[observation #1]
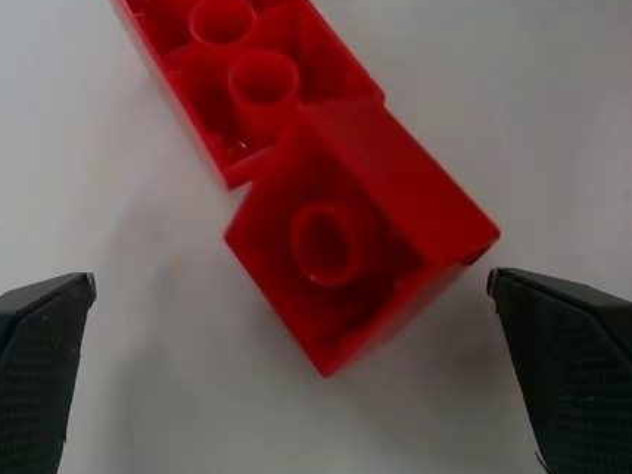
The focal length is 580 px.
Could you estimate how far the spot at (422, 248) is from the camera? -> 83 mm
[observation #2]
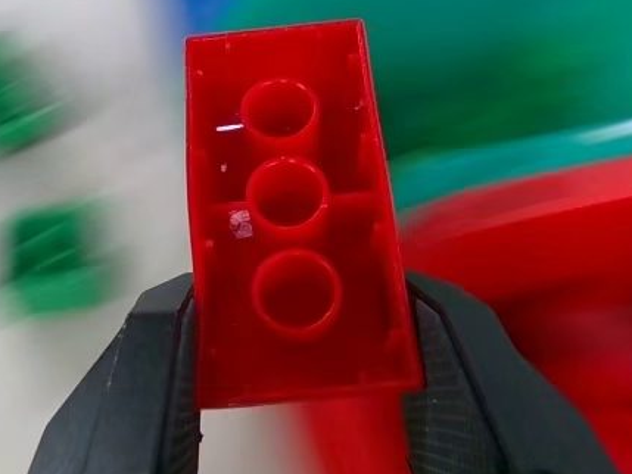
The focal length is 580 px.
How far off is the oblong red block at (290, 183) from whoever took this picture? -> 91 mm
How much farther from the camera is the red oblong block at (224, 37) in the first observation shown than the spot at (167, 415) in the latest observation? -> 49 mm
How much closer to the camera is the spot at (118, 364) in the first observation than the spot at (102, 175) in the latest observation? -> 122 mm
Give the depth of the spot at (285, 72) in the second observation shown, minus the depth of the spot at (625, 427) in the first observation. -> 29 mm
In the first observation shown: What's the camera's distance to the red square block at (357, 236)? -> 92 mm
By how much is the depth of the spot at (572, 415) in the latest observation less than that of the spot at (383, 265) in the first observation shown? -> 30 mm
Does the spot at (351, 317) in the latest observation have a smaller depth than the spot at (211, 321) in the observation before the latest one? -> yes
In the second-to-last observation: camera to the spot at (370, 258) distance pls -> 92 mm
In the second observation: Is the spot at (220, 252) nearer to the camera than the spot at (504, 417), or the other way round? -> the spot at (504, 417)
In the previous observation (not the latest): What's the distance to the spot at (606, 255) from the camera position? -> 117 mm
